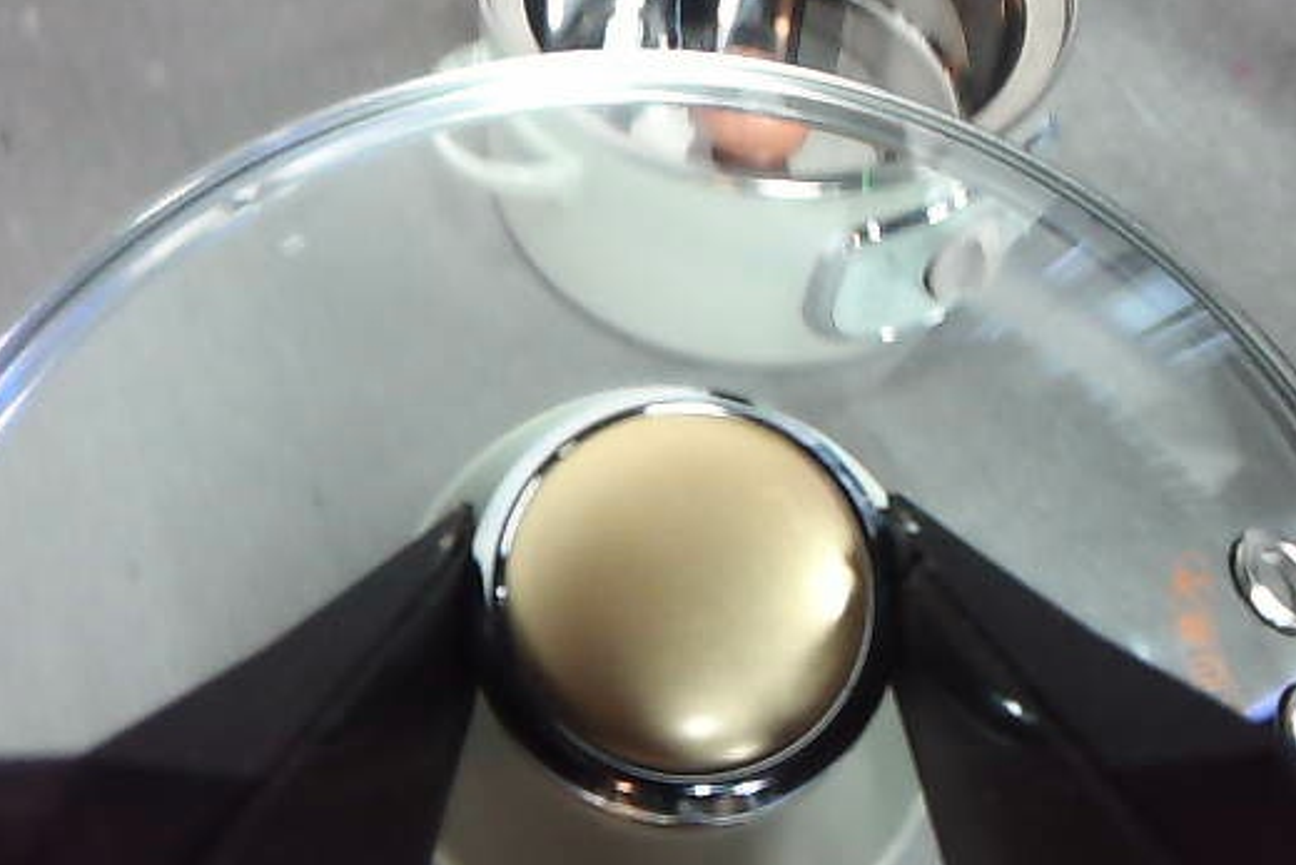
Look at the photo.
Before I pick it up, is the round knob wider than 2 inches?
Answer:
no
